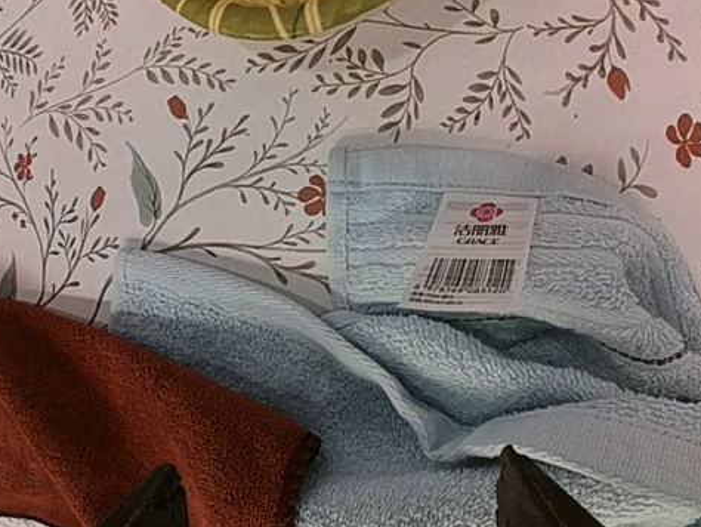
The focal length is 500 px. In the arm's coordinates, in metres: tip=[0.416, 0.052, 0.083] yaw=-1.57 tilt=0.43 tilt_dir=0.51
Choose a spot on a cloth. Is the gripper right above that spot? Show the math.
Cloth: pixel (9, 407)
Spot straight below the gripper: (379, 392)
Offset right in the picture ≈ -0.147 m
Offset up in the picture ≈ -0.022 m
Picture right, in the arm's axes = (cos(yaw), sin(yaw)) = (cos(-1.57), sin(-1.57)) = (0.001, -1.000)
Picture up, in the arm's axes = (-sin(yaw), cos(yaw)) = (1.000, 0.001)
Move = offset right * picture right + offset up * picture up = -0.147 * (0.001, -1.000) + (-0.022) * (1.000, 0.001) = (-0.022, 0.147) m
New position = tip + move = (0.416, 0.052) + (-0.022, 0.147) = (0.394, 0.199) m
Distance to move = sqrt((-0.022)^2 + 0.147^2) = 0.149 m
Lined up (within 0.02 m)? 0.149 >= 0.02, so no
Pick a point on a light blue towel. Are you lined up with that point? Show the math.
Light blue towel: pixel (596, 381)
Spot straight below the gripper: (379, 392)
Offset right in the picture ≈ 0.061 m
Offset up in the picture ≈ 0.009 m
Picture right, in the arm's axes = (cos(yaw), sin(yaw)) = (cos(-1.57), sin(-1.57)) = (0.001, -1.000)
Picture up, in the arm's axes = (-sin(yaw), cos(yaw)) = (1.000, 0.001)
Move = offset right * picture right + offset up * picture up = 0.061 * (0.001, -1.000) + 0.009 * (1.000, 0.001) = (0.009, -0.061) m
New position = tip + move = (0.416, 0.052) + (0.009, -0.061) = (0.425, -0.009) m
Distance to move = sqrt(0.009^2 + (-0.061)^2) = 0.062 m
Lined up (within 0.02 m)? 0.062 >= 0.02, so no
